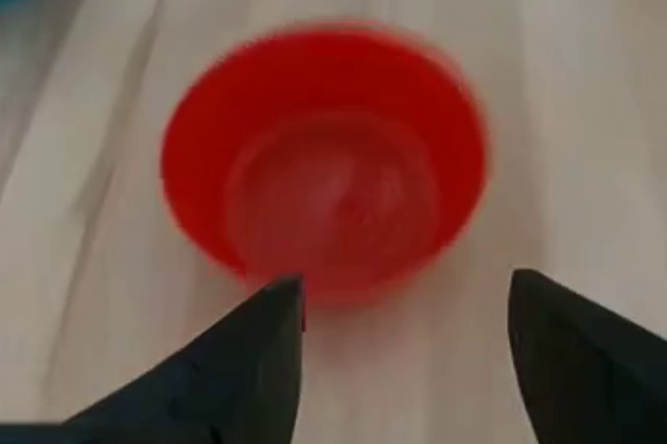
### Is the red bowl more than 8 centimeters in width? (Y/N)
Y.

